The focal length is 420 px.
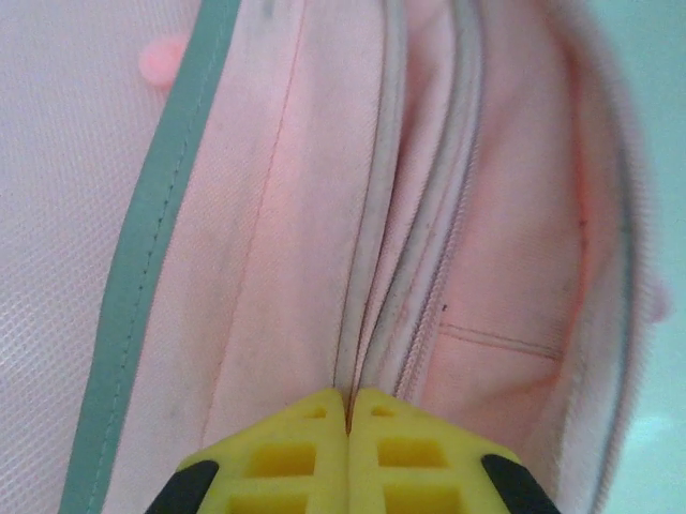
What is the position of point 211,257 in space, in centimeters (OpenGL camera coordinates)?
(-3.9, -0.1, -12.3)

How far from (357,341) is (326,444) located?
3.9 cm

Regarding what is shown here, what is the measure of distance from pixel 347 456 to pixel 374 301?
0.05 metres

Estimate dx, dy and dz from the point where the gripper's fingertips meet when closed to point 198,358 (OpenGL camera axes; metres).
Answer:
(-0.043, 0.005, -0.026)

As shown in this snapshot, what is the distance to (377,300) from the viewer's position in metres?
0.10

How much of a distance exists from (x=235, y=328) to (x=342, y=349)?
0.03m

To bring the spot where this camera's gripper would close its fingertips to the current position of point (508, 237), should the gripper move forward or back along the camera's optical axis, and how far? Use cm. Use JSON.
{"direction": "forward", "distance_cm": 3.5}

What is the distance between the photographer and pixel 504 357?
4.79 inches

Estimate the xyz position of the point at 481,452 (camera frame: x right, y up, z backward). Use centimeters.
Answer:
(2.1, -3.1, -6.5)

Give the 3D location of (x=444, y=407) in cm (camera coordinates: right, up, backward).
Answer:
(2.9, -4.4, -12.1)

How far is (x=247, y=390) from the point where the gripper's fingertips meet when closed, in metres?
0.04

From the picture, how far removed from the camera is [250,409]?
11.6 centimetres

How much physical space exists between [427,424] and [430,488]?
0.02 m

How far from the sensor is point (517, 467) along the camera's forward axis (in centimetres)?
6.1

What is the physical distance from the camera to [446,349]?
0.12 m

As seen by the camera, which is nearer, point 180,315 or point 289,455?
point 289,455

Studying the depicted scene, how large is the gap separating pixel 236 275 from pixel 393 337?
0.161 feet

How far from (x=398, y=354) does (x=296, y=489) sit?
52 mm

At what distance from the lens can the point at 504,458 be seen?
0.06 meters

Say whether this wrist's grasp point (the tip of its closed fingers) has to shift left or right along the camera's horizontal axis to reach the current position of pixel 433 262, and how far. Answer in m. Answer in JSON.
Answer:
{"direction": "right", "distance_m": 0.021}

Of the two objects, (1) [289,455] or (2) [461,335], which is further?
(2) [461,335]

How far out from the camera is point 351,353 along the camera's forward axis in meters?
0.10

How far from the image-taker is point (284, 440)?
0.07 m

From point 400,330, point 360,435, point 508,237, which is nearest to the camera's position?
point 360,435

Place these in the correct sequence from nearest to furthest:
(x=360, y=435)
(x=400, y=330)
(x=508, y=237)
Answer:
(x=360, y=435) → (x=400, y=330) → (x=508, y=237)

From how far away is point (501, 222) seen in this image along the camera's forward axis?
0.422 feet
